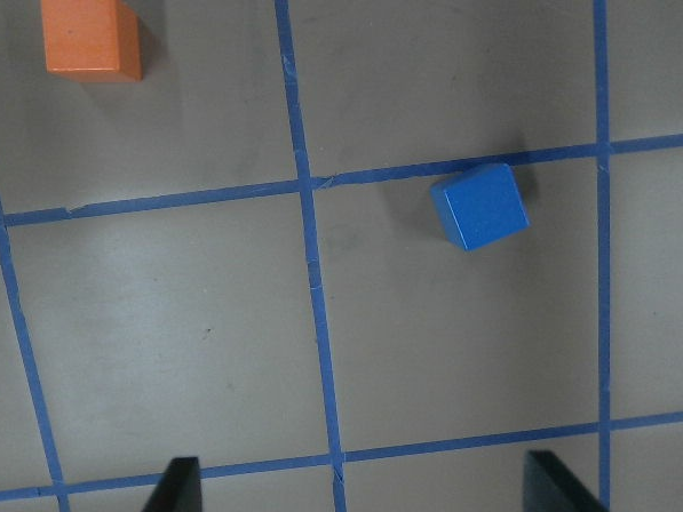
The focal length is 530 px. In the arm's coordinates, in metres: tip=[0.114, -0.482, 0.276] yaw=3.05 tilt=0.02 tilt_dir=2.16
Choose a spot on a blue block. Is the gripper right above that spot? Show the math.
Blue block: at (478, 202)
Where the gripper would land: (329, 300)
Gap right in the image ≈ 0.105 m
Gap up in the image ≈ 0.077 m
Image right, in the arm's axes = (cos(yaw), sin(yaw)) = (cos(3.05), sin(3.05)) = (-0.996, 0.091)
Image up, in the arm's axes = (-sin(yaw), cos(yaw)) = (-0.091, -0.996)
Move = gap right * image right + gap up * image up = 0.105 * (-0.996, 0.091) + 0.077 * (-0.091, -0.996) = (-0.112, -0.067) m
New position = tip + move = (0.114, -0.482) + (-0.112, -0.067) = (0.002, -0.549) m
Distance to move = sqrt((-0.112)^2 + (-0.067)^2) = 0.131 m
Lined up (within 0.02 m)? 0.131 >= 0.02, so no
